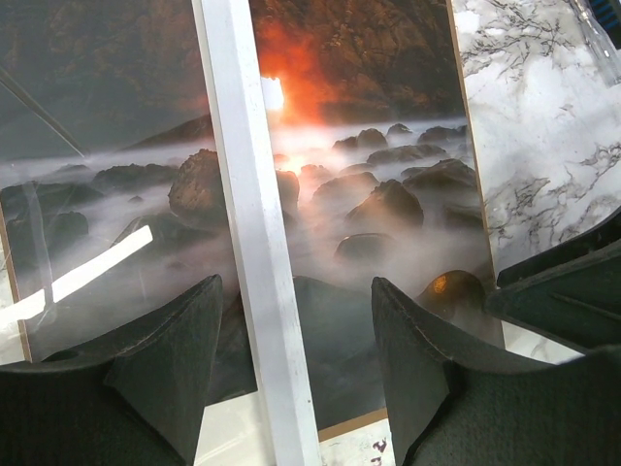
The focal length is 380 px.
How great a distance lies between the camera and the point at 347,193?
25.0 cm

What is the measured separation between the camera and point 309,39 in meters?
0.245

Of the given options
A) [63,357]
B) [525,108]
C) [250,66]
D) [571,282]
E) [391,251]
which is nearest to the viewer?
[63,357]

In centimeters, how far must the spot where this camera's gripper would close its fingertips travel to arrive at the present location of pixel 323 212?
10.2

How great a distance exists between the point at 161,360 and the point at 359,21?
252 millimetres

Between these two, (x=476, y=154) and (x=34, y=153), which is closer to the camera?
(x=34, y=153)

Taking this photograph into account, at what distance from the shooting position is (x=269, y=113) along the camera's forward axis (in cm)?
23.5

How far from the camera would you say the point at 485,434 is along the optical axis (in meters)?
0.057

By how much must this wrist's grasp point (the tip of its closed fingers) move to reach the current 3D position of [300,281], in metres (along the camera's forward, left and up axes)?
(0.089, 0.002, -0.008)

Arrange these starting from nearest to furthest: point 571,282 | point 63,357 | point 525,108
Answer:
point 63,357 < point 571,282 < point 525,108

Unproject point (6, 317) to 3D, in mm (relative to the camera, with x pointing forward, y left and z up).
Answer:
(192, 157, -41)

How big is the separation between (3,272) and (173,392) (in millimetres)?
158

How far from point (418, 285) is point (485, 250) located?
0.064 meters

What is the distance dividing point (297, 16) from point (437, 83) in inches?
4.33

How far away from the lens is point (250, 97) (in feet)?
0.759

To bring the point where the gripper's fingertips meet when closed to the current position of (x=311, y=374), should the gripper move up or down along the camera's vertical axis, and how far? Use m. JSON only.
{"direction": "down", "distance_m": 0.067}

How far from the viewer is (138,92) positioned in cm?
21.2

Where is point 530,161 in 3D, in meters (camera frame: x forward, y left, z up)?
(0.304, -0.174, 0.061)

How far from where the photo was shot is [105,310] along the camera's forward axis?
205 millimetres

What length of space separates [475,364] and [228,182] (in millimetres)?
187

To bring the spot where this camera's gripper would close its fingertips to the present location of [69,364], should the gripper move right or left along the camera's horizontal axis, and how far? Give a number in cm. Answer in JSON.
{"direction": "left", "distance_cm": 3.6}

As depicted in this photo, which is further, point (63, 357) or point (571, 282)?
point (571, 282)

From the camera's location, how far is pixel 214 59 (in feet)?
0.740

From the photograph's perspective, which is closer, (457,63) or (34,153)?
(34,153)

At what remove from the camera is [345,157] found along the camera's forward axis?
0.250m

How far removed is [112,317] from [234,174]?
0.105m

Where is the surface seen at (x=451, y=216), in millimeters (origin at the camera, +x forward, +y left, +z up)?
(276, -100, 15)
